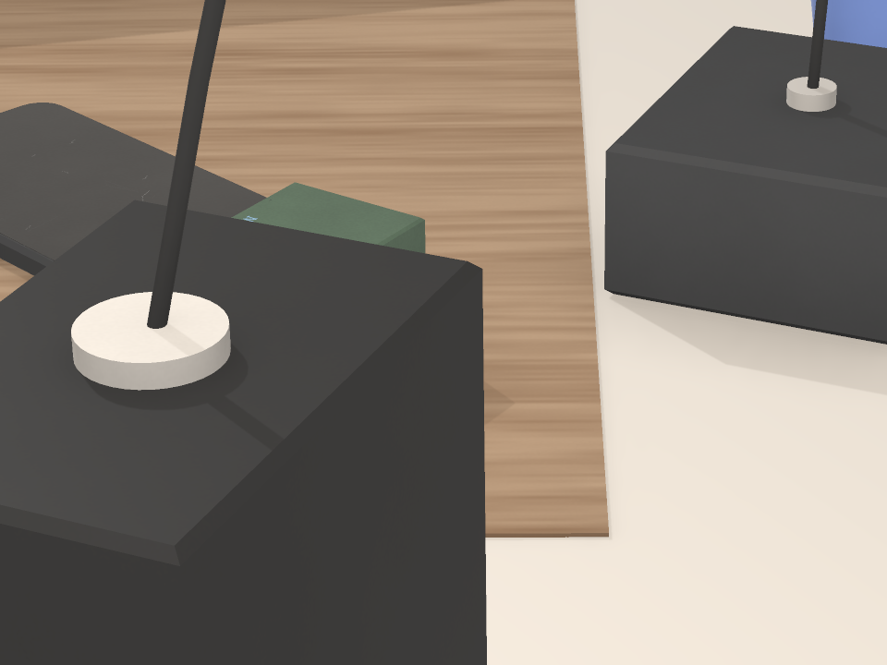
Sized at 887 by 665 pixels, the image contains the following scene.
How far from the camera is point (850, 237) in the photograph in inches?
30.65

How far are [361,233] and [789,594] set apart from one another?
16.3 centimetres

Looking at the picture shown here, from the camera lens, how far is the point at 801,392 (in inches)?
30.18

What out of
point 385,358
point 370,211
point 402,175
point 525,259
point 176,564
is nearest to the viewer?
point 176,564

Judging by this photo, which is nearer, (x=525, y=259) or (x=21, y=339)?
(x=21, y=339)

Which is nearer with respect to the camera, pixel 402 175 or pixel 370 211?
pixel 370 211

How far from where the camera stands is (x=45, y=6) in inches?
40.62

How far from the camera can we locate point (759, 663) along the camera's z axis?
65.2 centimetres

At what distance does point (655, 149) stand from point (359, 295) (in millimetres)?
302

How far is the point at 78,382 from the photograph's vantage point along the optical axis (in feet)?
1.568

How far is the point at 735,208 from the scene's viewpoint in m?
0.790

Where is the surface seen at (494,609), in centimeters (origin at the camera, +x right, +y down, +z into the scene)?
(1.2, 6.5, 67.4)

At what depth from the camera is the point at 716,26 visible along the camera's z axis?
1006 mm

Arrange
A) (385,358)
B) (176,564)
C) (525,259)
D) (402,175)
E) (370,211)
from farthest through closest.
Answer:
(402,175) → (525,259) → (370,211) → (385,358) → (176,564)

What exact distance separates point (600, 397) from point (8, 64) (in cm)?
30.9

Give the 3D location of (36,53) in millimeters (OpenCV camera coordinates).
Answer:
(-140, -96, 991)

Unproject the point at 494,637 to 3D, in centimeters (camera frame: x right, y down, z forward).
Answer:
(1.2, 7.0, 66.3)

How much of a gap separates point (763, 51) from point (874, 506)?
19.3 centimetres

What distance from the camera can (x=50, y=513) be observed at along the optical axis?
440 millimetres

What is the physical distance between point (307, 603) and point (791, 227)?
34.0 centimetres

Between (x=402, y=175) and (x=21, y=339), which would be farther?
(x=402, y=175)

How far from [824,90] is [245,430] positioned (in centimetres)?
39.1

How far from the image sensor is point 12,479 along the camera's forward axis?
0.449 metres
